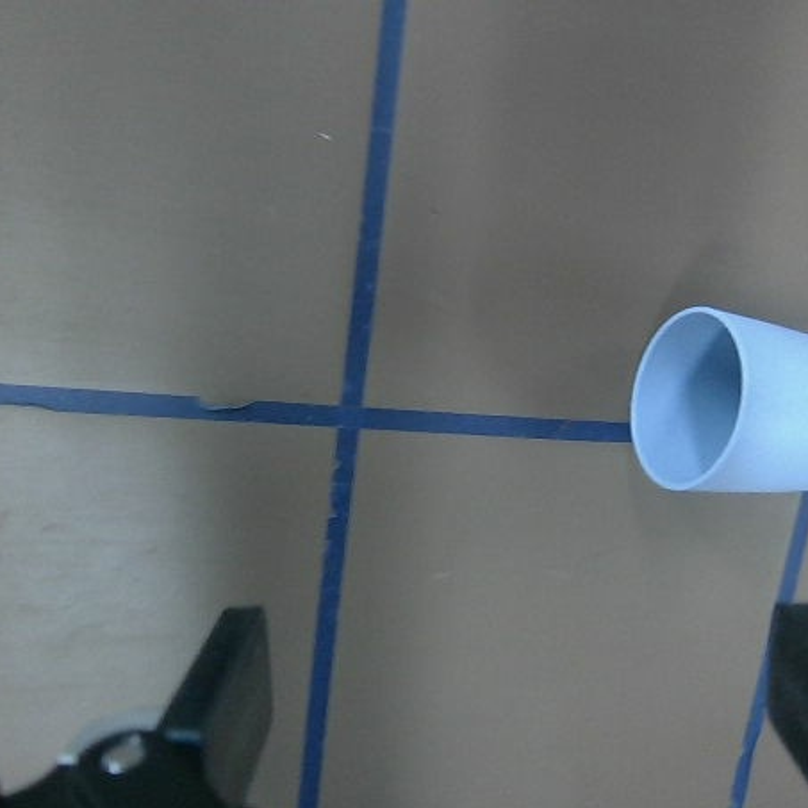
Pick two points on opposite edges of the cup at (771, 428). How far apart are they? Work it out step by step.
Physical size ≈ 6.9 cm
Endpoints: (769, 491), (775, 325)
Size in pixels = √((775 - 769)² + (491 - 325)²) = 166 px
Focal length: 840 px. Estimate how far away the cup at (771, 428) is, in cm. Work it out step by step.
Depth = focal length · physical size / size in pixels = 840 · 6.9 / 166 = 34.9 cm
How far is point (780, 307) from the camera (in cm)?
39.9
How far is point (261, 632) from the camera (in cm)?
14.0
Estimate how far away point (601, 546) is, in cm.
40.9
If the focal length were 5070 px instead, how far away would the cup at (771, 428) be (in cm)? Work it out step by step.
Depth = focal length · physical size / size in pixels = 5070 · 6.9 / 166 = 210.7 cm
